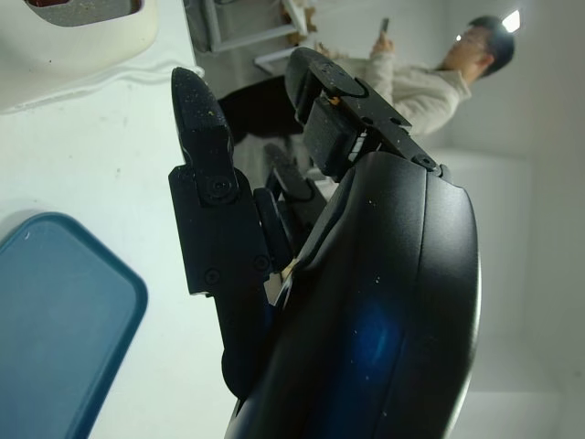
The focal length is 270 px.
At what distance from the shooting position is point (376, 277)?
0.189ft

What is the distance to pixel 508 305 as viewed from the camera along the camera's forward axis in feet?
9.481

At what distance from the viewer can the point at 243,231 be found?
72 mm

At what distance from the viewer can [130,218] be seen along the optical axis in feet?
1.122

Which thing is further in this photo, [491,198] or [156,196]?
[491,198]

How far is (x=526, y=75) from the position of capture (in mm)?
2526

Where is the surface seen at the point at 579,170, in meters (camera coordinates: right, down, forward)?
(2.515, -0.373, 2.241)

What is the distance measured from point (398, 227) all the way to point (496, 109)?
12.280 ft

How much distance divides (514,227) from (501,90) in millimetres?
1412

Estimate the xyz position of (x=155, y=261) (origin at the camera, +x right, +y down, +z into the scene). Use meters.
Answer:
(-0.175, 0.064, 0.379)

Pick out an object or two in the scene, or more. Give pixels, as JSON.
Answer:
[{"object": "person", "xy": [430, 88]}]

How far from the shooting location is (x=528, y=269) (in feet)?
9.127

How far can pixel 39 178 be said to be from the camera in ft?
0.800

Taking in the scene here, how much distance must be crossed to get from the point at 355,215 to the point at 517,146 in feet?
11.801

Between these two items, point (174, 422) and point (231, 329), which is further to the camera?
point (174, 422)

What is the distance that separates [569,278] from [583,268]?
0.546 feet

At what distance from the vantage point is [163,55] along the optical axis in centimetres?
43.6

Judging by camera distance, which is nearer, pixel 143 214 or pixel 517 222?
pixel 143 214
